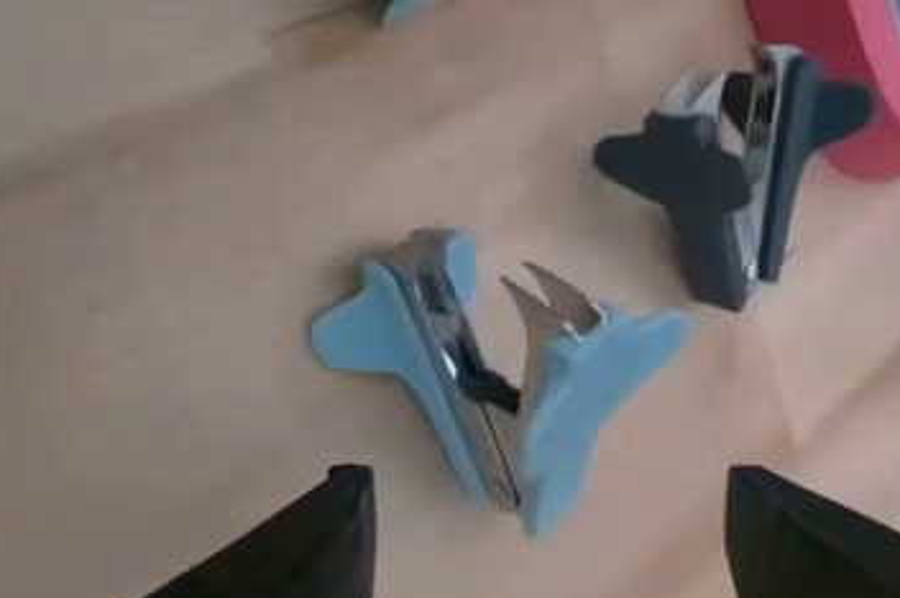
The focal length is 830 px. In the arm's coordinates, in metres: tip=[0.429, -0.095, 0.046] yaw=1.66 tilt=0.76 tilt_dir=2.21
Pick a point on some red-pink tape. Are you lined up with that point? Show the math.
Red-pink tape: at (888, 31)
Going straight down, the gripper lands at: (376, 479)
Offset right in the picture ≈ 0.120 m
Offset up in the picture ≈ 0.100 m
Picture right, in the arm's axes = (cos(yaw), sin(yaw)) = (cos(1.66), sin(1.66)) = (-0.089, 0.996)
Picture up, in the arm's axes = (-sin(yaw), cos(yaw)) = (-0.996, -0.089)
Move = offset right × picture right + offset up × picture up = 0.120 × (-0.089, 0.996) + 0.100 × (-0.996, -0.089) = (-0.110, 0.111) m
New position = tip + move = (0.429, -0.095) + (-0.110, 0.111) = (0.319, 0.016) m
Length of the move = √((-0.110)² + 0.111²) = 0.156 m
Lined up (within 0.02 m)? 0.156 ≥ 0.02, so no
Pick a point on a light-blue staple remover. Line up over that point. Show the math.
Light-blue staple remover: at (497, 376)
Going straight down, the gripper lands at: (376, 479)
Offset right in the picture ≈ 0.017 m
Offset up in the picture ≈ 0.018 m
Picture right, in the arm's axes = (cos(yaw), sin(yaw)) = (cos(1.66), sin(1.66)) = (-0.089, 0.996)
Picture up, in the arm's axes = (-sin(yaw), cos(yaw)) = (-0.996, -0.089)
Move = offset right × picture right + offset up × picture up = 0.017 × (-0.089, 0.996) + 0.018 × (-0.996, -0.089) = (-0.019, 0.015) m
New position = tip + move = (0.429, -0.095) + (-0.019, 0.015) = (0.410, -0.080) m
Length of the move = √((-0.019)² + 0.015²) = 0.024 m
Already lined up (within 0.02 m)? 0.024 ≥ 0.02, so no
